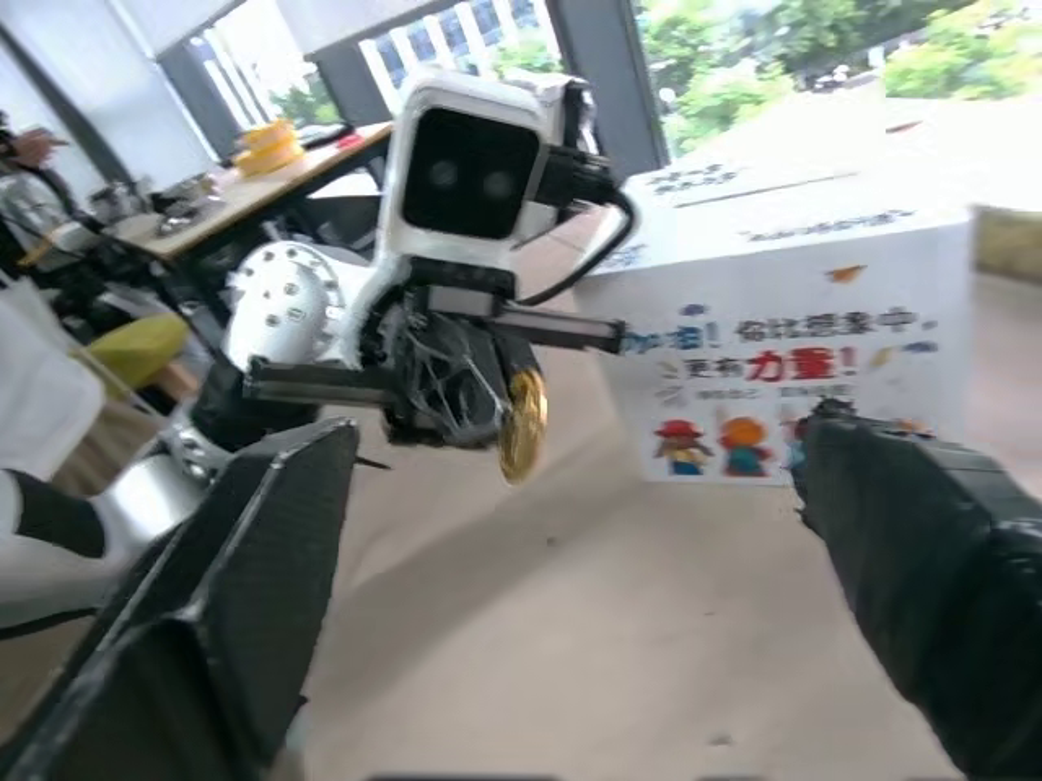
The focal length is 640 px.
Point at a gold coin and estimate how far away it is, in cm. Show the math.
Location: (523, 431)
Edges: (512, 482), (535, 371)
Size in pixels = sqrt((535 - 512)^2 + (482 - 371)^2) = 113 px
True size: about 3.9 cm
Depth = focal length * true size / size in pixels = 640 * 3.9 / 113 = 22.1 cm
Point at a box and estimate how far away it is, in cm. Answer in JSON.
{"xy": [779, 300], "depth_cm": 27.1}
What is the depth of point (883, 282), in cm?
25.0
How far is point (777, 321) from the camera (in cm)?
27.7
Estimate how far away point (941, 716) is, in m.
0.069
